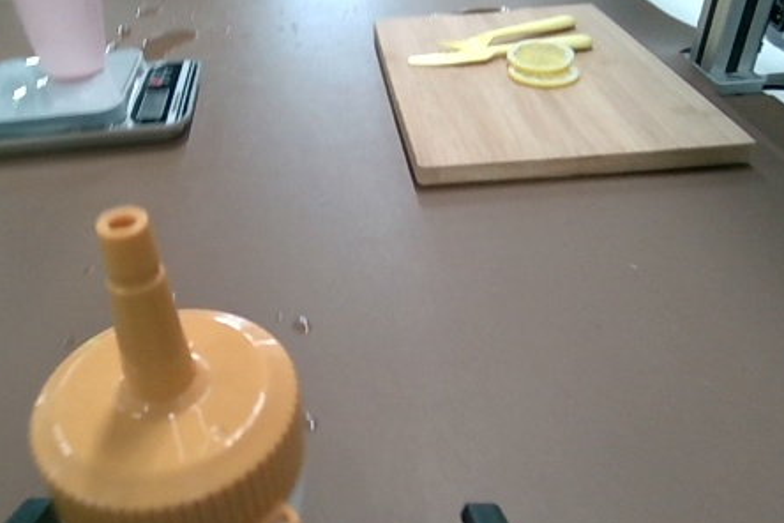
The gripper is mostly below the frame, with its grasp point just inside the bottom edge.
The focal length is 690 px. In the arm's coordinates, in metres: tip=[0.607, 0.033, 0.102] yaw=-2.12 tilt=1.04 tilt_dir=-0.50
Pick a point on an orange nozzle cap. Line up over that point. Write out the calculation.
Orange nozzle cap: at (170, 433)
Where the gripper would land: (268, 516)
Error right in the image ≈ -0.011 m
Error up in the image ≈ -0.013 m, after correcting for the viewing angle (in raw pixels, the point is above the landing spot)
Image right, in the arm's axes = (cos(yaw), sin(yaw)) = (cos(-2.12), sin(-2.12)) = (-0.522, -0.853)
Image up, in the arm's axes = (-sin(yaw), cos(yaw)) = (0.853, -0.522)
Move = error right × image right + error up × image up = -0.011 × (-0.522, -0.853) + (-0.013) × (0.853, -0.522) = (-0.005, 0.016) m
Target = tip + move = (0.607, 0.033) + (-0.005, 0.016) = (0.602, 0.049) m
Distance to move = √((-0.005)² + 0.016²) = 0.017 m
Lined up to begin with (within 0.02 m)? 0.017 < 0.02, so yes
